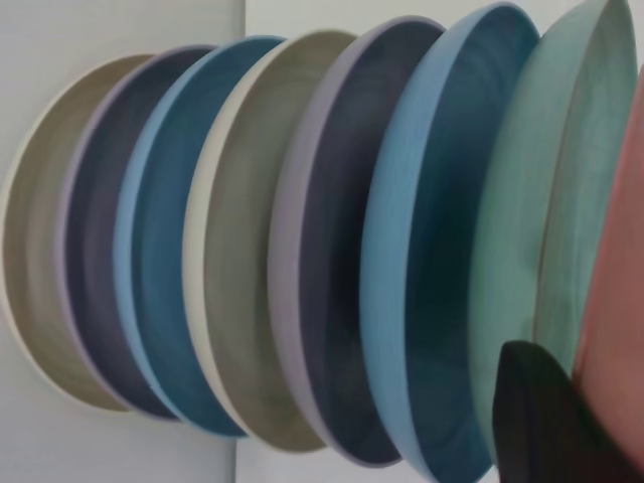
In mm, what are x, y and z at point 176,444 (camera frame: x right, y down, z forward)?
(-101, 129, 410)

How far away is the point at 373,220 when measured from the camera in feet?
0.639

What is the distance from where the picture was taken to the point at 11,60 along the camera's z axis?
295 millimetres

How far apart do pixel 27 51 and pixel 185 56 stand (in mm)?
78

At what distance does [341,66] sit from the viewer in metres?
0.220

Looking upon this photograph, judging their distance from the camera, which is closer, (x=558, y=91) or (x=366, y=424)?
(x=558, y=91)

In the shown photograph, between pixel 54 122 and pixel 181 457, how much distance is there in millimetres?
236

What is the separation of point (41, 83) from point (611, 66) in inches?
10.71

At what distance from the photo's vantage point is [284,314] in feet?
0.695

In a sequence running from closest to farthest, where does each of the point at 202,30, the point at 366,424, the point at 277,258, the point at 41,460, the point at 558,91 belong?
the point at 558,91
the point at 277,258
the point at 366,424
the point at 41,460
the point at 202,30

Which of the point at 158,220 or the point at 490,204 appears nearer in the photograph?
the point at 490,204

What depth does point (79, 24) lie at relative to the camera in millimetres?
327

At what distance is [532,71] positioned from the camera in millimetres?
193

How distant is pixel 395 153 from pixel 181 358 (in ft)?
0.444

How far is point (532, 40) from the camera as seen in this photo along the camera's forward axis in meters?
0.269

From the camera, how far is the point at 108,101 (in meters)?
0.271

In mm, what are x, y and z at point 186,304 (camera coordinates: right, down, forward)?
(-52, 20, 225)

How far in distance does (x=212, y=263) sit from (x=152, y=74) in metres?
0.111

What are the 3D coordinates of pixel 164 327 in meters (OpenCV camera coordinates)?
(-0.069, 0.033, 0.259)

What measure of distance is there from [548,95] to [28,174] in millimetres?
228

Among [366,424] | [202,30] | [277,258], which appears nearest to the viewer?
[277,258]

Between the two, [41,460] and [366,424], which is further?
[41,460]

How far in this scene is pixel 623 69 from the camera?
0.943 ft
